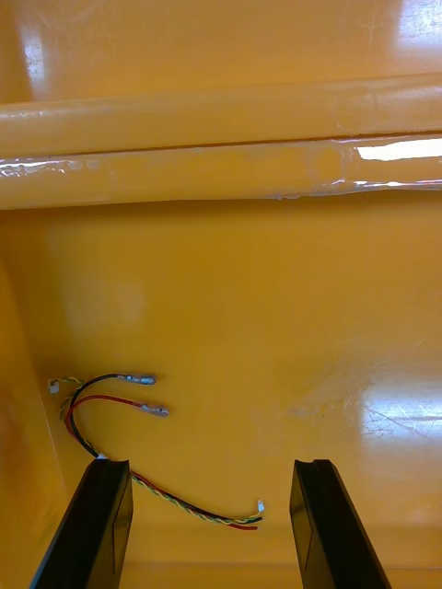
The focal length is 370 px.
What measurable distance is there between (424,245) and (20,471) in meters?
0.250

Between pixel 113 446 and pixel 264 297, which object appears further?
pixel 113 446

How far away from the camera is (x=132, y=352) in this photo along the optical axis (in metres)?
0.207

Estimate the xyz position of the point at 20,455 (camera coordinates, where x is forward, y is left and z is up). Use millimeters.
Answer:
(206, 110, -92)

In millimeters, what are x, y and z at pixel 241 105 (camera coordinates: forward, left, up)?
(104, -8, 54)

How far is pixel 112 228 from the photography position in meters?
0.183

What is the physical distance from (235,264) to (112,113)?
98 millimetres

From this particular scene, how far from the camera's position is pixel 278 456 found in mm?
228

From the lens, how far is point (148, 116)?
10.6 centimetres

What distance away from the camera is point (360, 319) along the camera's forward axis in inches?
7.60

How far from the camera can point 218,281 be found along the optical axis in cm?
19.0

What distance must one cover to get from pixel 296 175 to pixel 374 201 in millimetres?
81

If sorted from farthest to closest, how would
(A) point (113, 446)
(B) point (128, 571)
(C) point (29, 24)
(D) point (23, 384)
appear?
(B) point (128, 571)
(A) point (113, 446)
(D) point (23, 384)
(C) point (29, 24)

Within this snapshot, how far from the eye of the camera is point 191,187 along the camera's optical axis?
4.45 inches

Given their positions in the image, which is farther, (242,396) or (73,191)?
(242,396)

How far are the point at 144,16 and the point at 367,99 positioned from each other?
10.7 centimetres

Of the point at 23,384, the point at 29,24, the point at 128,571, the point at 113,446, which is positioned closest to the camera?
the point at 29,24

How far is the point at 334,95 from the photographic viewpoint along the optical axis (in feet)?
0.334

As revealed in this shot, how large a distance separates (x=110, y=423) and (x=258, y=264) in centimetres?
13.5

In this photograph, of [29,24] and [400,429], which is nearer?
[29,24]

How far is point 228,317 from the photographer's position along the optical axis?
0.197 m

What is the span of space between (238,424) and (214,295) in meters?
0.085

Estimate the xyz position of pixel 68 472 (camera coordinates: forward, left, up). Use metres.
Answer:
(0.242, 0.097, -0.120)
